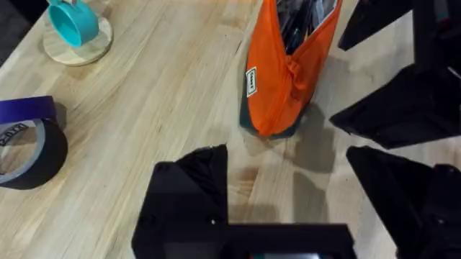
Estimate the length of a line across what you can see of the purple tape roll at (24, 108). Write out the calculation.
True size ≈ 2.3 cm
Opposite edges: (25, 98), (28, 119)
Apparent size = √((28 − 25)² + (119 − 98)²) = 21 px
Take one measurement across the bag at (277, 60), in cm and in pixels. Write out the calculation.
True size ≈ 9.6 cm
Opposite edges: (248, 52), (319, 72)
Apparent size = √((319 − 248)² + (72 − 52)²) = 74 px
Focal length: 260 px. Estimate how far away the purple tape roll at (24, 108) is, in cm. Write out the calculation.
Depth = focal length × true size ÷ apparent size = 260 × 2.3 ÷ 21 = 28.5 cm
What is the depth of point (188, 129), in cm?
36.3
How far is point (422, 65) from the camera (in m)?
0.167
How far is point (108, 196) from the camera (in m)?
0.329
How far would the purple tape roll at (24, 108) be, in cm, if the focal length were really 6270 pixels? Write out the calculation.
Depth = focal length × true size ÷ apparent size = 6270 × 2.3 ÷ 21 = 686.7 cm
